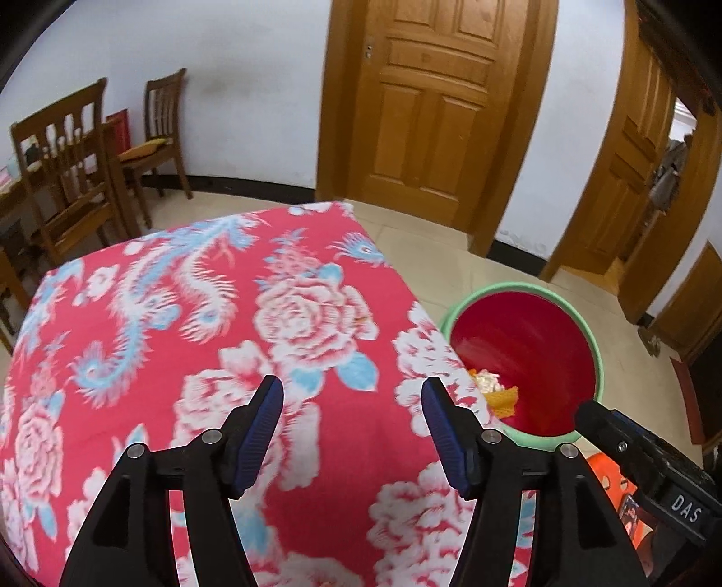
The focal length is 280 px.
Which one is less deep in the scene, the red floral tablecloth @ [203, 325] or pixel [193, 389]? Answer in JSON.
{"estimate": "pixel [193, 389]"}
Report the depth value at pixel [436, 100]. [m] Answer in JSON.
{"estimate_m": 1.070}
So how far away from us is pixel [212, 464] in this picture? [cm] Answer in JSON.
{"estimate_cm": 6.1}
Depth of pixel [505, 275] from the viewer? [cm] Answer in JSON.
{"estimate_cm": 129.7}
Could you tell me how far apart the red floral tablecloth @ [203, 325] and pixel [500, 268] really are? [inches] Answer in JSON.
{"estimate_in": 56.8}
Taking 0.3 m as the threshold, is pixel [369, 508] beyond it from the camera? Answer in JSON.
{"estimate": false}
